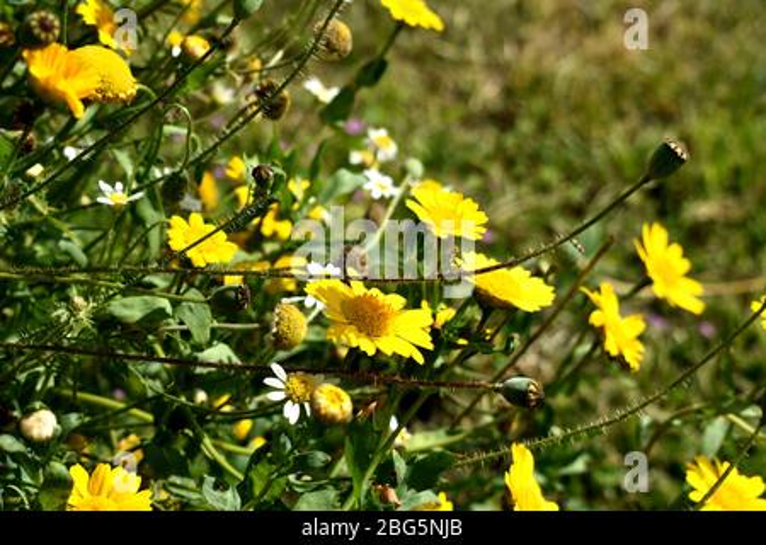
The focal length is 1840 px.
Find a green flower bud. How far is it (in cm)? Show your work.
Pixel: (523, 392)
Edges: (499, 387), (543, 397)
Span in pixels = √((543 - 499)² + (397 - 387)²) = 45 px
True span ≈ 1.5 cm
Distance from the camera = focal length × true span / span in pixels = 1840 × 1.5 / 45 = 61.3 cm
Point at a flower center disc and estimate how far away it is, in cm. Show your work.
Pixel: (368, 315)
Edges: (344, 302), (387, 327)
Span in pixels = √((387 - 344)² + (327 - 302)²) = 50 px
True span ≈ 1.7 cm
Distance from the camera = focal length × true span / span in pixels = 1840 × 1.7 / 50 = 62.6 cm
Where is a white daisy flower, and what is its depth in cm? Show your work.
Pixel: (291, 390)
Edges: (273, 363), (307, 416)
Span in pixels = √((307 - 273)² + (416 - 363)²) = 63 px
True span ≈ 2.1 cm
Distance from the camera = focal length × true span / span in pixels = 1840 × 2.1 / 63 = 61.3 cm
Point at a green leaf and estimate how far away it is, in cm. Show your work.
Pixel: (360, 455)
Edges: (358, 501), (363, 423)
Span in pixels = √((363 - 358)² + (501 - 423)²) = 78 px
True span ≈ 2.6 cm
Distance from the camera = focal length × true span / span in pixels = 1840 × 2.6 / 78 = 61.3 cm
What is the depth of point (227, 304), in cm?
64.9
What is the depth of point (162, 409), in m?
0.668
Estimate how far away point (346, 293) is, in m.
0.623
